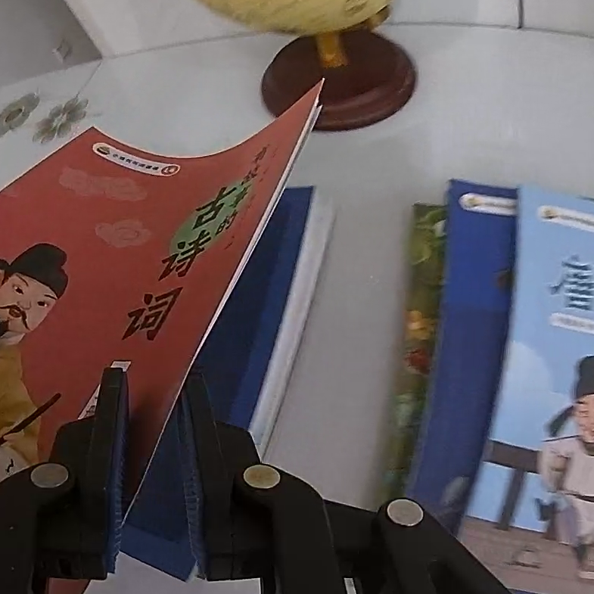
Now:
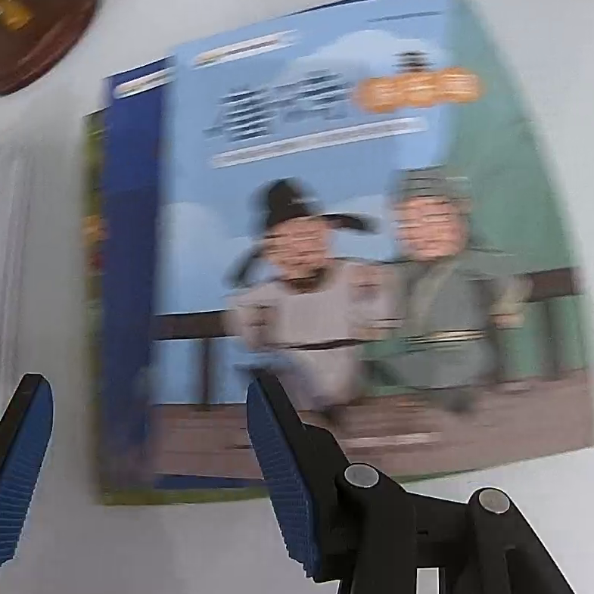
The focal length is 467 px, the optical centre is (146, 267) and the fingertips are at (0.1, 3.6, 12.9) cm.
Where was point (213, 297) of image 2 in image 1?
[535, 438]
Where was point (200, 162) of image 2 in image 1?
[541, 312]
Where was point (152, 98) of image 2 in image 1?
[494, 224]
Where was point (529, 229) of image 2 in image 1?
out of view
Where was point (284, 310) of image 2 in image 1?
[576, 464]
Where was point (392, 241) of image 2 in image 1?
out of view
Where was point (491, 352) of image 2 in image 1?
out of view
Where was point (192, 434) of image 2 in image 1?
[491, 547]
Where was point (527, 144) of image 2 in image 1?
out of view
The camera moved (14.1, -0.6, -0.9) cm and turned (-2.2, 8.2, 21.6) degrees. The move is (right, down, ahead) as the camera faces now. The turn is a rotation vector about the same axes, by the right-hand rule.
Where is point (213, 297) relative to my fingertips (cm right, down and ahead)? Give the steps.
Same point in image 1: (535, 438)
Lens distortion: too large to triangulate
Depth ≈ 18.2 cm
Right of the camera = (x - centre x) × depth / focal length = (213 - 146) × 18.2 / 467 = 2.6 cm
Down from the camera = (y - centre y) × depth / focal length = (297 - 267) × 18.2 / 467 = 1.2 cm
From the fingertips = (right, down, depth) - fingertips = (2.6, 1.2, 18.2) - (0.1, 3.6, 12.9) = (2.5, -2.4, 5.3) cm
Would closing now pinch that exact spot? no
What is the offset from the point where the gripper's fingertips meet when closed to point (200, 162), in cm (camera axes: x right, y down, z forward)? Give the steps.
Same point in image 1: (541, 312)
Lens distortion: too large to triangulate
Depth ≈ 20.7 cm
Right of the camera = (x - centre x) × depth / focal length = (200 - 146) × 20.7 / 467 = 2.4 cm
Down from the camera = (y - centre y) × depth / focal length = (162 - 267) × 20.7 / 467 = -4.7 cm
From the fingertips = (right, down, depth) - fingertips = (2.4, -4.7, 20.7) - (0.1, 3.6, 12.9) = (2.3, -8.3, 7.8) cm
Would closing now pinch that exact spot? no
